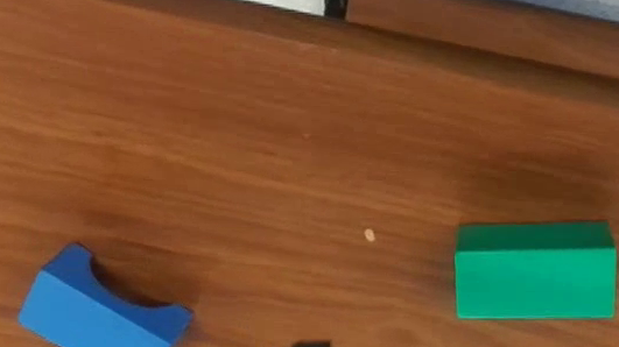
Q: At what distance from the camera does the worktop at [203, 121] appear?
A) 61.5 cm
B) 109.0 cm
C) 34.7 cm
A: C)
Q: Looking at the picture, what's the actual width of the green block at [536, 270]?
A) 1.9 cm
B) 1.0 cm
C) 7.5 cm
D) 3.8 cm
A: D)
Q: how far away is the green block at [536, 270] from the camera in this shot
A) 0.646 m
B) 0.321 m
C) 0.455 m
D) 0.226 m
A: B)
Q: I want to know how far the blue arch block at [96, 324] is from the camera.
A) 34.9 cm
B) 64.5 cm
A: A)
